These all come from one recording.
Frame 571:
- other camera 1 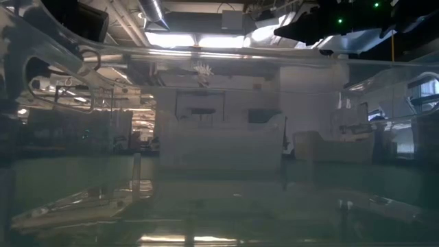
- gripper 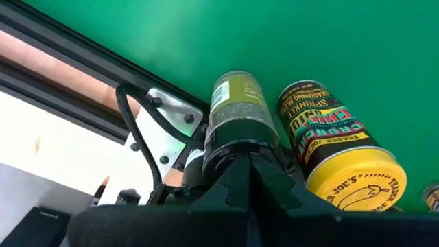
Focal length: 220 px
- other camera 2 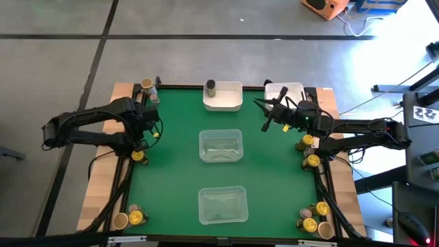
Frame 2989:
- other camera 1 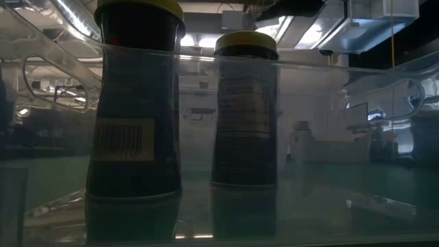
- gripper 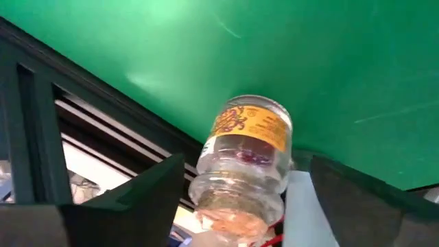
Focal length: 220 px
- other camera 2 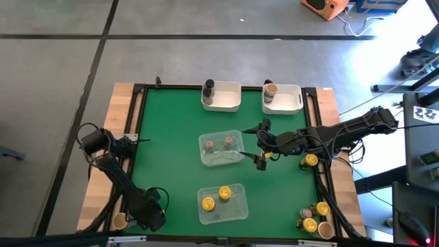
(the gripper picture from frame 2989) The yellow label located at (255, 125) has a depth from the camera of 0.09 meters.
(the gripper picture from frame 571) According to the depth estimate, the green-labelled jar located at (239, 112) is 0.13 meters from the camera.
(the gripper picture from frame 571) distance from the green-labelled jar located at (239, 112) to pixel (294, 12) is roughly 0.10 meters
